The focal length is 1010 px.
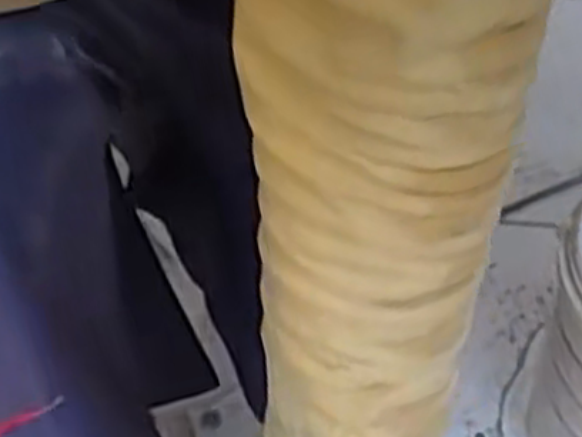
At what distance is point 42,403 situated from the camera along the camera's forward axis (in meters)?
0.316

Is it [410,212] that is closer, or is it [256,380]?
[410,212]

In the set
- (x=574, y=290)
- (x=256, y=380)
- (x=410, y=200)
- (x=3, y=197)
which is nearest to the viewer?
(x=3, y=197)

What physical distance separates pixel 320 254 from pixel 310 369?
0.050 m

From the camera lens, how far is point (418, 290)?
36.3 centimetres

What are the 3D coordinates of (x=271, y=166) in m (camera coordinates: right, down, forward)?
(-0.007, -0.019, 0.371)

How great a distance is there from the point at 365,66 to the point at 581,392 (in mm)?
351

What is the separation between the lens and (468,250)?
0.367m

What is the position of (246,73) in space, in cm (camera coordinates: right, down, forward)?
(-1.6, -5.2, 37.1)

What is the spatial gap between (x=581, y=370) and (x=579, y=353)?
1.1 centimetres

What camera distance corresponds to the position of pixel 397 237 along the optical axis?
35.0cm

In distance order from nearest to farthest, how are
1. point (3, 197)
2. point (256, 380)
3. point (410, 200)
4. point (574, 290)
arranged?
point (3, 197), point (410, 200), point (574, 290), point (256, 380)

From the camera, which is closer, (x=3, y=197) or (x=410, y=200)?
(x=3, y=197)

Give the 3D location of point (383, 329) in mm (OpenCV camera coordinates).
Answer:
(34, 41, 369)

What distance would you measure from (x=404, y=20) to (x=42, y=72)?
0.367 feet

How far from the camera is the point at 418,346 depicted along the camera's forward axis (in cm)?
37.7

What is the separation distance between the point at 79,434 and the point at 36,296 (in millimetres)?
48

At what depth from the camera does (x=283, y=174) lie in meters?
0.368

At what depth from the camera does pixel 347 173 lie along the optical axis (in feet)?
1.142

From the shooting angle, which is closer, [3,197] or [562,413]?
[3,197]

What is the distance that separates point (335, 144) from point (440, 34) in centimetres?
5.9

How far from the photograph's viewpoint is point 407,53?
1.017 ft

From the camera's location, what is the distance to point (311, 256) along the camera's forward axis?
1.210ft
